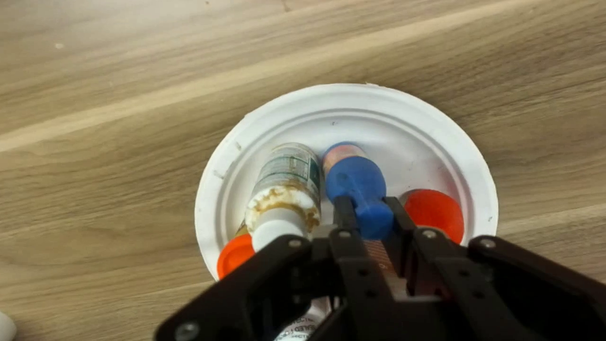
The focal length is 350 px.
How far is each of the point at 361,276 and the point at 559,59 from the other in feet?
0.716

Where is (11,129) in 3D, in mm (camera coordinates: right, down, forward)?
(-215, -32, 255)

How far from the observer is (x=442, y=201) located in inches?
9.44

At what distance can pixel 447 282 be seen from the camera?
0.306 ft

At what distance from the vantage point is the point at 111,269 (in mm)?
302

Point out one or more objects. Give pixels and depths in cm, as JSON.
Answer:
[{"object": "white plate", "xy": [332, 96], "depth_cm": 21.7}, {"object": "blue bottle", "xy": [355, 178], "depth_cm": 17.4}]

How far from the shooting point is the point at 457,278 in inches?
3.74

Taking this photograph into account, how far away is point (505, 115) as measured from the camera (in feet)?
0.778

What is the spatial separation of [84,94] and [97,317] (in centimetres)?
21.2

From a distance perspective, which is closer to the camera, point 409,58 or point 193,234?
point 409,58

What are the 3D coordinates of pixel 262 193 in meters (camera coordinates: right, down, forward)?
(-0.022, 0.011, 0.182)

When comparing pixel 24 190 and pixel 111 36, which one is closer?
pixel 111 36

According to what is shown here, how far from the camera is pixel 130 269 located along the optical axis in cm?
30.2

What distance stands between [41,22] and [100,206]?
135 mm

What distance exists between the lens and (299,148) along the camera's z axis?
23.7 centimetres

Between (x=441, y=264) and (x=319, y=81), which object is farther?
(x=319, y=81)

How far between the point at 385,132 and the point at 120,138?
0.628 feet

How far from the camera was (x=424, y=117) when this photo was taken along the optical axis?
0.722 feet
